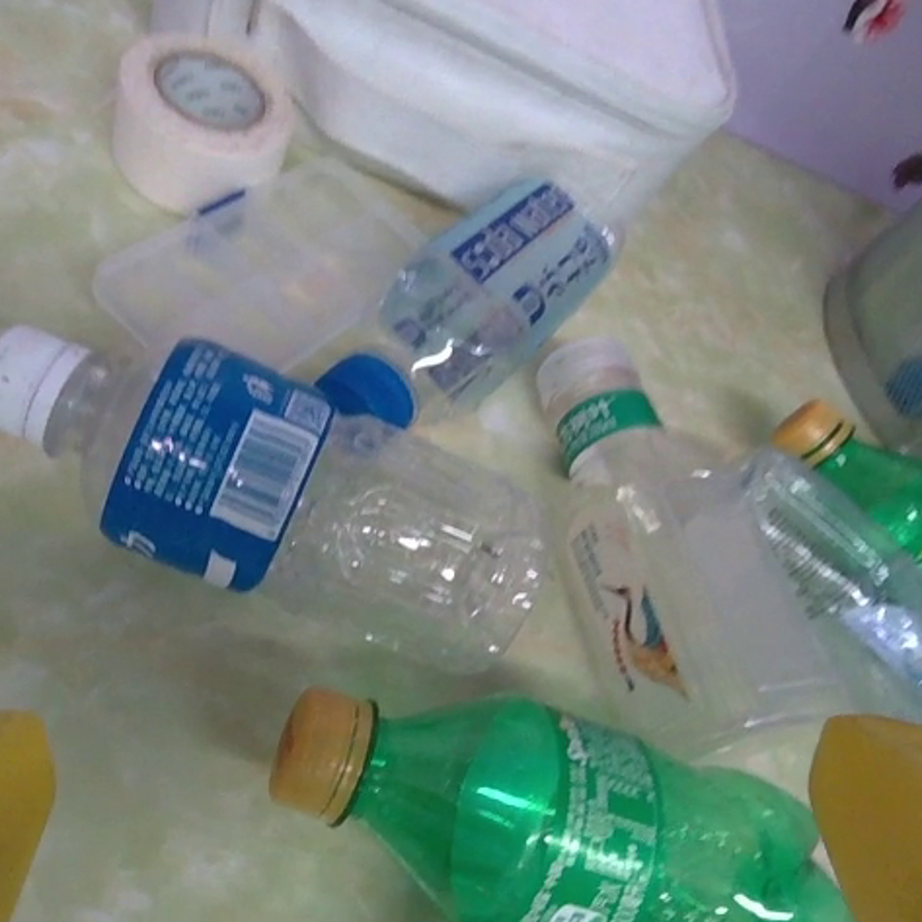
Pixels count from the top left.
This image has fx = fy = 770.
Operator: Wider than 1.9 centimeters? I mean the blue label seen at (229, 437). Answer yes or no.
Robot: yes
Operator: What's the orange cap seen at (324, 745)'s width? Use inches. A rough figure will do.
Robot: 1 inch
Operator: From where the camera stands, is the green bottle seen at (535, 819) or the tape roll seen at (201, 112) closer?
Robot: the green bottle
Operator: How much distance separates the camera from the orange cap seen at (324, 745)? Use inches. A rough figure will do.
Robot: 7 inches
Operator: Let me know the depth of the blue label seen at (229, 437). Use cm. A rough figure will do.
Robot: 19 centimeters
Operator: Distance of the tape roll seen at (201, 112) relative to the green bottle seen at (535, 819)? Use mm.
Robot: 266 millimeters
